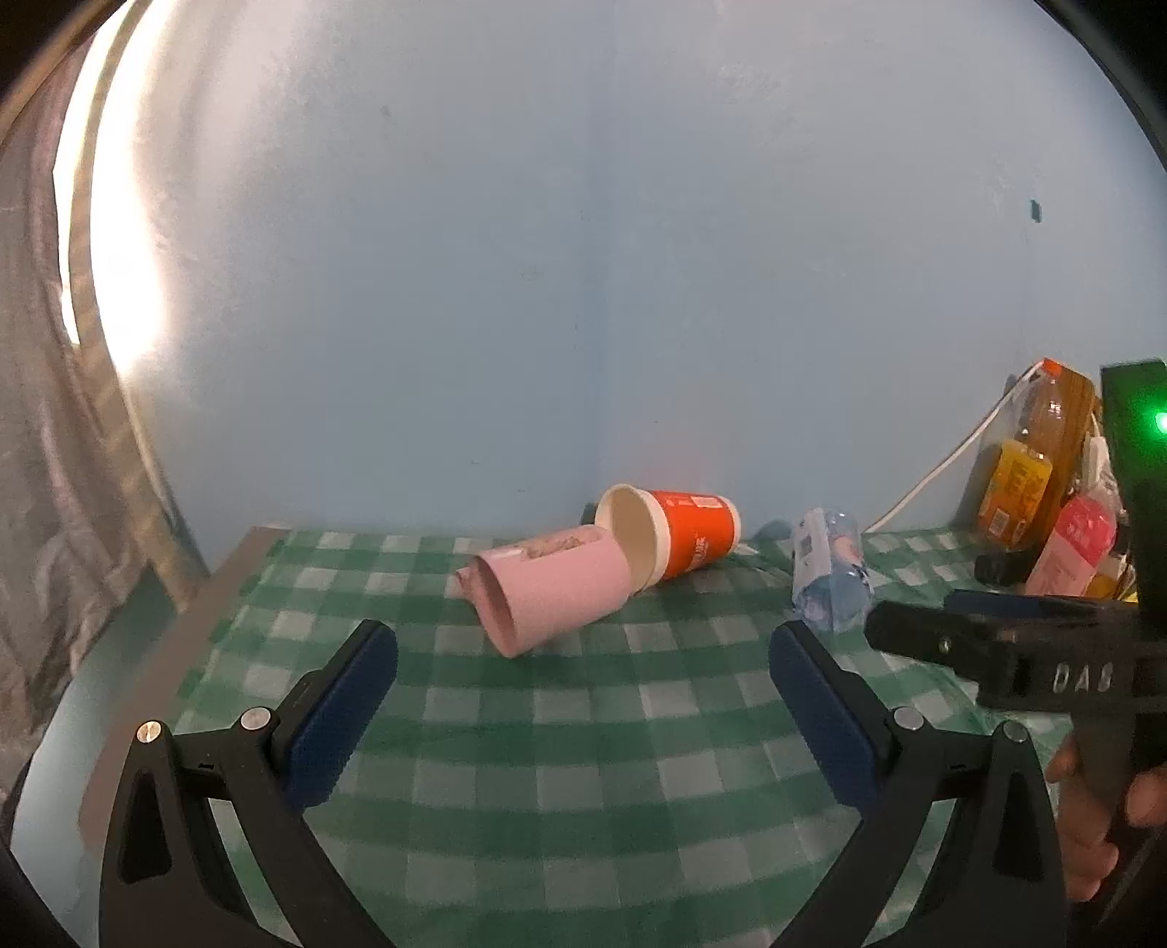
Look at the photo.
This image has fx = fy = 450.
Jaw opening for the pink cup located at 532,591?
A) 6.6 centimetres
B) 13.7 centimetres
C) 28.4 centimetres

A

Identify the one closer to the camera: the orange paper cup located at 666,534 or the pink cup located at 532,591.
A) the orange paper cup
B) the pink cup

B

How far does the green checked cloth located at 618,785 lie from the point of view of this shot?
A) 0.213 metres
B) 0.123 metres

A

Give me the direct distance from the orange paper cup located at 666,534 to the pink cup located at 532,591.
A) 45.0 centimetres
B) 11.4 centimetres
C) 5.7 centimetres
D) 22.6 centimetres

B

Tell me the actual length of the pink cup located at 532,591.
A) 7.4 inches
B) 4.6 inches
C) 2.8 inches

B

